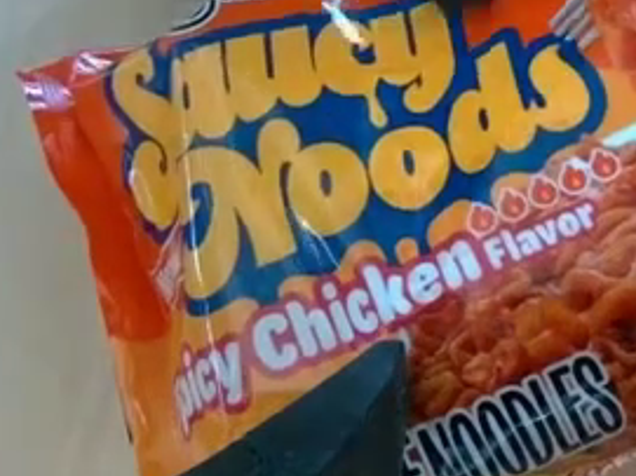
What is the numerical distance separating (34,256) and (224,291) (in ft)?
0.24

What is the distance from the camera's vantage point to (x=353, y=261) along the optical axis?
112mm

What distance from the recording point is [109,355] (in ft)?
0.53

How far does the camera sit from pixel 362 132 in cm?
11.7

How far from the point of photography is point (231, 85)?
125 millimetres

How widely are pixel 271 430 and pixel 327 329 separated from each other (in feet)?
0.11

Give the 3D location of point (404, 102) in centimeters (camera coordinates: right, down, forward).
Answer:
(1.4, -2.1, 11.7)

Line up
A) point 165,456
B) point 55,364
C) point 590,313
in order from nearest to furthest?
point 590,313, point 165,456, point 55,364

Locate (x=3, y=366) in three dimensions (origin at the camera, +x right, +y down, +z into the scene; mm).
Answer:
(-62, 26, 168)

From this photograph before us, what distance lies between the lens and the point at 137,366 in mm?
126

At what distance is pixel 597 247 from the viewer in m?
0.10

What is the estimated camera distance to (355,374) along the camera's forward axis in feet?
0.31

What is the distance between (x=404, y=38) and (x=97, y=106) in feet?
0.17

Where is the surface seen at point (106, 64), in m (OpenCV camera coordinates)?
(-0.034, -0.029, 0.136)

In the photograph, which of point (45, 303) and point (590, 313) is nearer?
point (590, 313)

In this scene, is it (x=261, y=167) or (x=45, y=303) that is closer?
(x=261, y=167)

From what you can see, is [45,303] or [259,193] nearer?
[259,193]

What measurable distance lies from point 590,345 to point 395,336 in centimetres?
2.8

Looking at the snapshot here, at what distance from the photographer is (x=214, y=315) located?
11.7 cm

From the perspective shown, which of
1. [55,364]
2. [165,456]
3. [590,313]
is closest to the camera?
[590,313]

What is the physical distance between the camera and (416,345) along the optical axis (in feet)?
0.35

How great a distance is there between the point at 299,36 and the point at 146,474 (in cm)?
7.2
